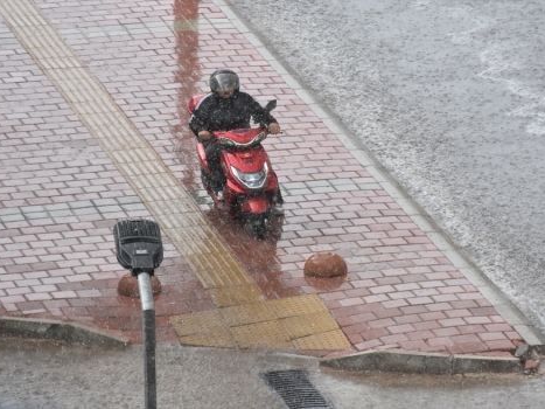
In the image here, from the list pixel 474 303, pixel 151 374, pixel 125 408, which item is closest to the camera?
pixel 151 374

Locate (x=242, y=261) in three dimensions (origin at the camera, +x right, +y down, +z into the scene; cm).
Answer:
(-28, 53, 2246)

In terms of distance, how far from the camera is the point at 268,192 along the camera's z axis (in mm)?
23297

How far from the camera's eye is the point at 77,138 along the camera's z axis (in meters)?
26.5

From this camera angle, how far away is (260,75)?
29908 millimetres

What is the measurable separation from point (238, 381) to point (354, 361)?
1051 millimetres

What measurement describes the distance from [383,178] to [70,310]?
20.2 feet

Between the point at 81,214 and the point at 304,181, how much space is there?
2.91 m

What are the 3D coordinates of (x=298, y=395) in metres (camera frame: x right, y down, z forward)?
(0.20, 1.48, 18.55)

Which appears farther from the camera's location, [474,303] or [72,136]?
[72,136]

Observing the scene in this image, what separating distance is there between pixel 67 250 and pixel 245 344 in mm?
3035

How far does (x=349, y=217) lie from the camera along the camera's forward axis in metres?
24.1

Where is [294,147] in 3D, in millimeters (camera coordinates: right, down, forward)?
(248, -634, 26780)

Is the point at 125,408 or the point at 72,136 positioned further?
the point at 72,136

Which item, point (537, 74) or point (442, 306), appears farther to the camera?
point (537, 74)

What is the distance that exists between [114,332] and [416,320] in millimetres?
2665

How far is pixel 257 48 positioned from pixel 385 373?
12.5 meters

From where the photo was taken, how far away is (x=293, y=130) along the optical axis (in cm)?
2753

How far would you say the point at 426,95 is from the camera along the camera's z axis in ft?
95.6

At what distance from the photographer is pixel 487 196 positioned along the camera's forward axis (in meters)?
25.0

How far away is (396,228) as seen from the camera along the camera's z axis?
78.1ft

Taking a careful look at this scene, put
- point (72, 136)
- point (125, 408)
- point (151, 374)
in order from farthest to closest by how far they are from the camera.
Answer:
point (72, 136) → point (125, 408) → point (151, 374)

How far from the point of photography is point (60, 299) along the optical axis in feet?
68.1
